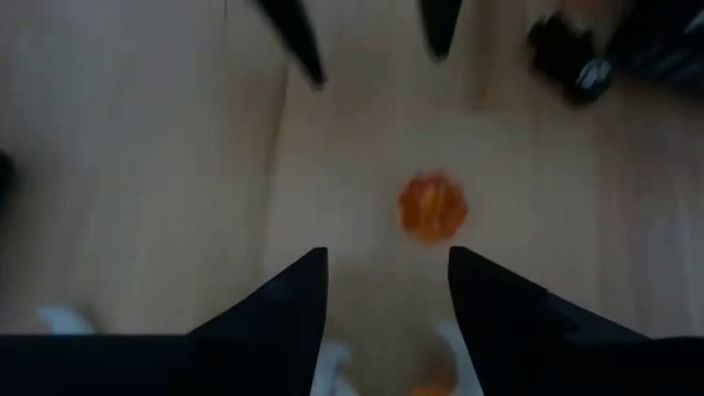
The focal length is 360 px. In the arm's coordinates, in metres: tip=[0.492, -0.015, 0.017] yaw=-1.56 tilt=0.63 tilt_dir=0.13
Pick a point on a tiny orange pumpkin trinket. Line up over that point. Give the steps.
Tiny orange pumpkin trinket: pixel (431, 199)
Where the gripper would land: (391, 263)
Gap right in the image ≈ 0.014 m
Gap up in the image ≈ 0.022 m
Image right, in the arm's axes = (cos(yaw), sin(yaw)) = (cos(-1.56), sin(-1.56)) = (0.011, -1.000)
Image up, in the arm's axes = (-sin(yaw), cos(yaw)) = (1.000, 0.011)
Move = gap right * image right + gap up * image up = 0.014 * (0.011, -1.000) + 0.022 * (1.000, 0.011) = (0.022, -0.014) m
Target = tip + move = (0.492, -0.015) + (0.022, -0.014) = (0.514, -0.029) m
Distance to move = sqrt(0.022^2 + (-0.014)^2) = 0.026 m
Lined up already (within 0.02 m)? 0.026 >= 0.02, so no
